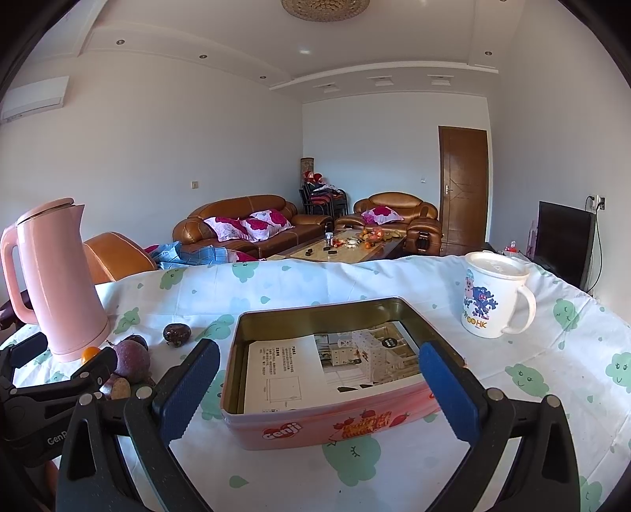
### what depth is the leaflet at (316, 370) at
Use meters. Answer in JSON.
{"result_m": 0.240}

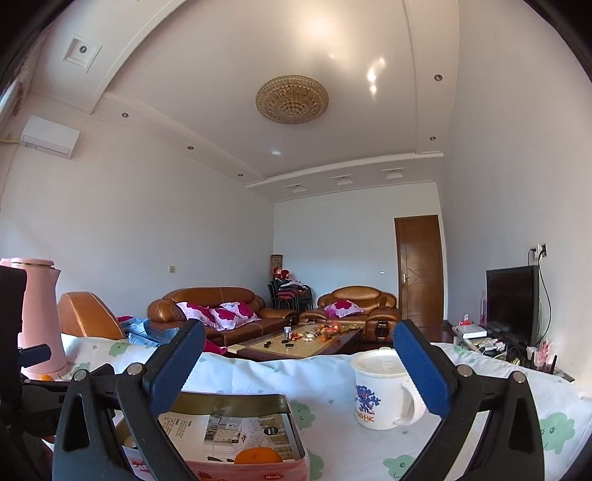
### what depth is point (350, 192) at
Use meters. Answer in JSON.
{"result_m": 4.565}

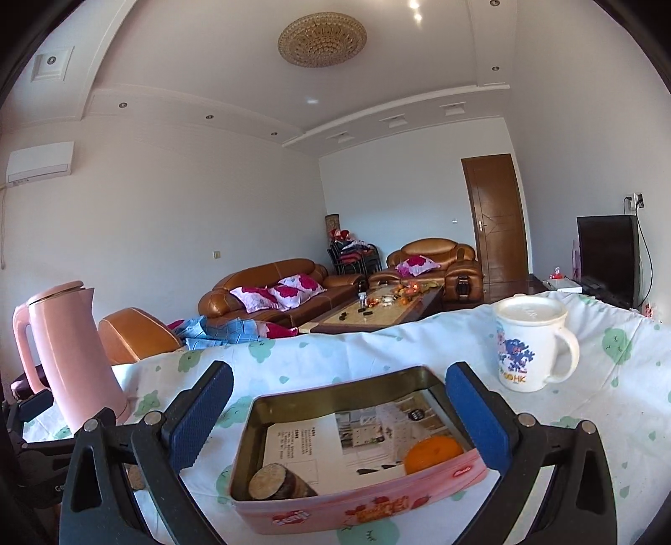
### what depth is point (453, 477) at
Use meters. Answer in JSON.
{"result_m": 0.134}

